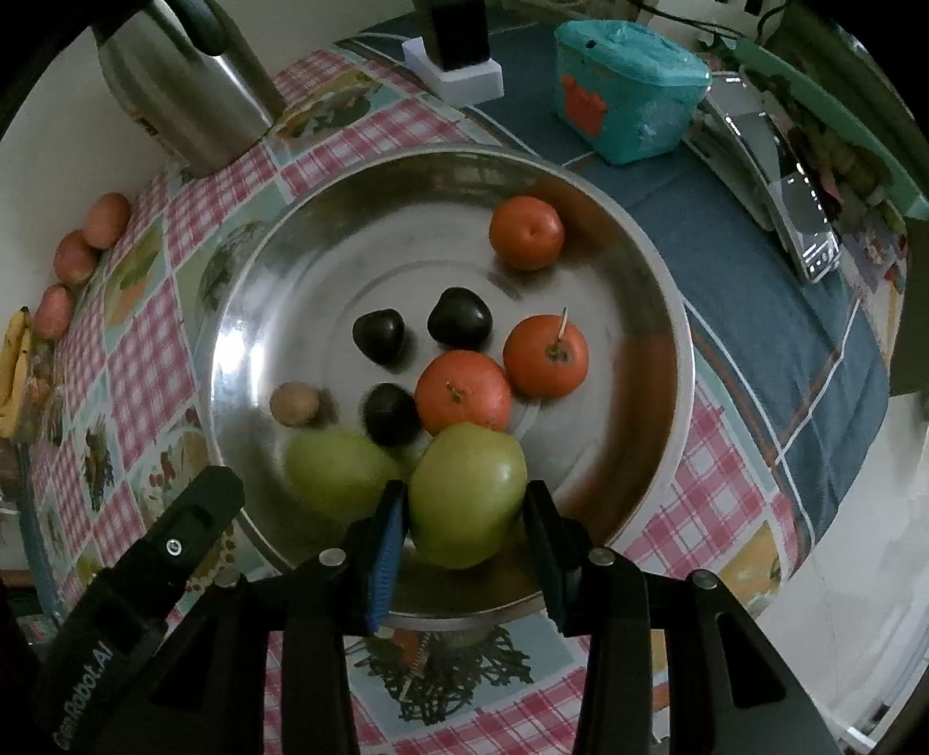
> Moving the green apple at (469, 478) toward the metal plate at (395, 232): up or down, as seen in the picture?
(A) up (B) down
A
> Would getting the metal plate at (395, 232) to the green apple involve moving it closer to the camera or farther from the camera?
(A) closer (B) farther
A
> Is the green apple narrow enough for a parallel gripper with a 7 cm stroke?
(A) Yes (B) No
A
